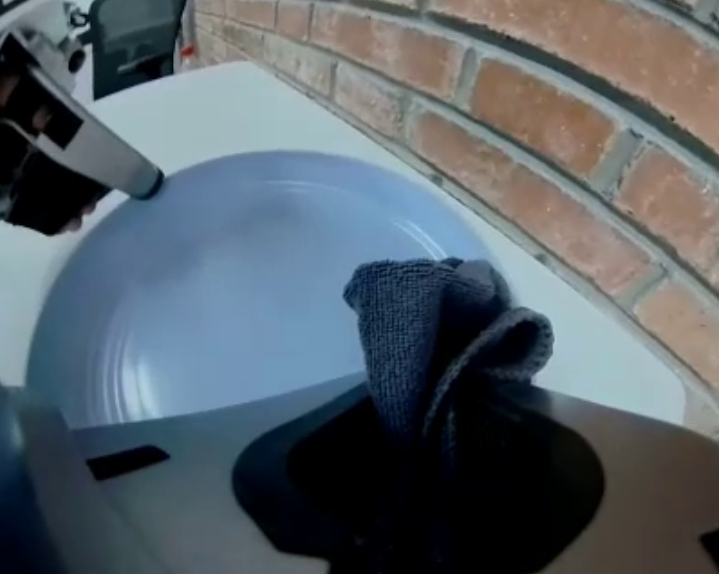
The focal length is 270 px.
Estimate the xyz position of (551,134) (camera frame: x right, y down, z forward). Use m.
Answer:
(0.118, -0.094, 0.125)

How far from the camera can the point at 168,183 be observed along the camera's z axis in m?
0.165

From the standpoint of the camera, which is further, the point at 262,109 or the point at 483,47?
the point at 262,109

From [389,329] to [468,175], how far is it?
0.175 metres

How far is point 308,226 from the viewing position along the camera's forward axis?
0.598 feet

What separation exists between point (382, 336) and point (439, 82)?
201 mm

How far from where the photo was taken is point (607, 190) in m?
0.114

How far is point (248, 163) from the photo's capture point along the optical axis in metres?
0.182

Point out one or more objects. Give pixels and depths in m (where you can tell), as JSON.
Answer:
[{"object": "plate", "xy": [208, 298], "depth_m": 0.155}, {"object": "bunched dark grey cloth", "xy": [432, 324]}]

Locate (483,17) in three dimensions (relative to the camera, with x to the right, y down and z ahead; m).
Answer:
(0.073, -0.176, 0.113)

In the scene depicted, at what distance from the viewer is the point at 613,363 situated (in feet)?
0.449

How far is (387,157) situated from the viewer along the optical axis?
25.5 cm

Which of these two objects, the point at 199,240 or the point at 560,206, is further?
the point at 199,240

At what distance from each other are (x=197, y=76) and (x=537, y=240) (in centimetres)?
58.8

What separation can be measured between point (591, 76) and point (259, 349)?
234 millimetres

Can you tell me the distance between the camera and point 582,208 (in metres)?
0.134

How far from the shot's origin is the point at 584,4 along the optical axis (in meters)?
0.064
